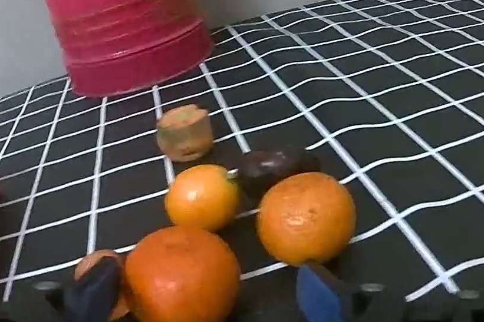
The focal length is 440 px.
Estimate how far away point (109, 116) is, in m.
0.34
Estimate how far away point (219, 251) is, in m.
0.15
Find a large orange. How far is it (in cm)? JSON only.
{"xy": [183, 281], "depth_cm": 13.8}
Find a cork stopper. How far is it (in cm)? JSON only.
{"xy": [185, 133], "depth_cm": 25.2}
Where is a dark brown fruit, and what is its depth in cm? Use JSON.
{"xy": [273, 167], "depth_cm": 18.5}
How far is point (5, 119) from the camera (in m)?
0.41
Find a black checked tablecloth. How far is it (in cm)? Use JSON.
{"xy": [459, 119], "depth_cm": 23.0}
